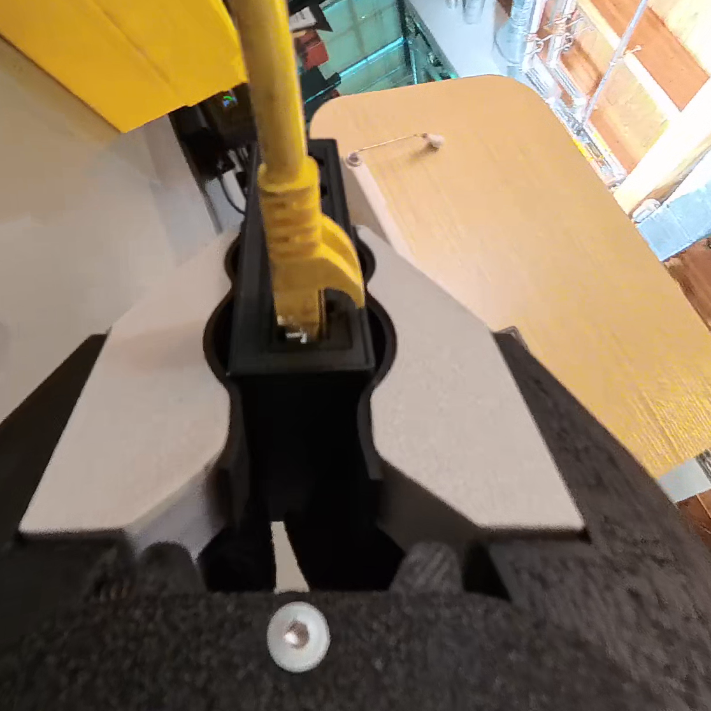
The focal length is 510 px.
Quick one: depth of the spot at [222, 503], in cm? 7.5 centimeters.
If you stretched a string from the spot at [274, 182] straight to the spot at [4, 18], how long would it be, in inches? Around 10.2 inches, point to point.
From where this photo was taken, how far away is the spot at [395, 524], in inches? I'd estimate 3.0 inches.
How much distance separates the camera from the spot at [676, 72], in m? About 3.776 meters from the camera.
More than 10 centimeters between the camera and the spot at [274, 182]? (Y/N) N
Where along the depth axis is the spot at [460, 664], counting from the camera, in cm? That's 5.4 centimeters.
